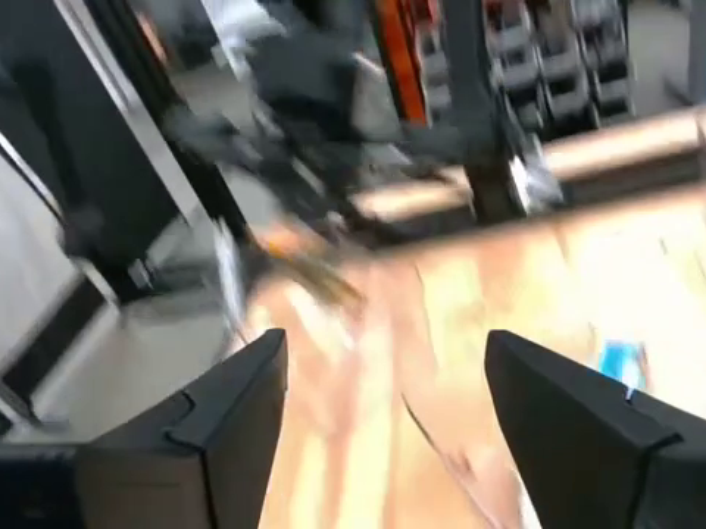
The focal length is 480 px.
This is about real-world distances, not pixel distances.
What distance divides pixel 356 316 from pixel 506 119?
0.967 feet

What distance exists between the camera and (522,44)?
75.72 inches

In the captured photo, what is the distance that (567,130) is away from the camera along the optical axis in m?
2.093

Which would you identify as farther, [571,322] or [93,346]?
[93,346]

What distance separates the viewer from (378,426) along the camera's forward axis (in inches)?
17.58

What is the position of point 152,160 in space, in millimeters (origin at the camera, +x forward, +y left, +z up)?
(3292, 1414, 729)

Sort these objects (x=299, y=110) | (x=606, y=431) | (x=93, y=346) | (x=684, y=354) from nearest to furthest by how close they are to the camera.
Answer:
(x=606, y=431) → (x=299, y=110) → (x=684, y=354) → (x=93, y=346)

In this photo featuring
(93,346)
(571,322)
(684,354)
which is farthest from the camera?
(93,346)

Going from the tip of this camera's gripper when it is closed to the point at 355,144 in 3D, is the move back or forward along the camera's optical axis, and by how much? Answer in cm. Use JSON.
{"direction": "forward", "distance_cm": 19.4}

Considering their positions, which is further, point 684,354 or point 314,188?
point 684,354

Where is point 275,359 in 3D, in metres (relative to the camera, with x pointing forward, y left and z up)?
(0.087, 0.014, -0.018)

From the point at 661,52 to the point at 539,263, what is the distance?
300.2cm

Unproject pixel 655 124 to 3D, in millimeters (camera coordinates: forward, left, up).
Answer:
(683, -431, 201)

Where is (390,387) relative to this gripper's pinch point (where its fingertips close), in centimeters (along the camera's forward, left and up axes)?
(37.0, -2.9, -10.5)

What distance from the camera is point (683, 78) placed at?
96.18 inches

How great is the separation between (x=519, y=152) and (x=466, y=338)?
0.896ft

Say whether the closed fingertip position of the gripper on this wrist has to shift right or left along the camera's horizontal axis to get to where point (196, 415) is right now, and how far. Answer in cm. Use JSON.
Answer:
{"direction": "left", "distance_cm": 2.9}

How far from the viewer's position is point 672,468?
5.5 centimetres

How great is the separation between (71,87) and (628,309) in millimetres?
2900

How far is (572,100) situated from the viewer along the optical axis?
201.2 centimetres

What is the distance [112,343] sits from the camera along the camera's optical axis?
2.401 metres

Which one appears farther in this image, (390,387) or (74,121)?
(74,121)

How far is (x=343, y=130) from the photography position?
29.9 cm

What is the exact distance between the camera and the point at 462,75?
543 mm

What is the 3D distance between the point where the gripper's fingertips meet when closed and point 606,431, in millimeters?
51

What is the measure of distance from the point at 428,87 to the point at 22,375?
2.180 meters

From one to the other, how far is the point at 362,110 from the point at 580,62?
1978mm
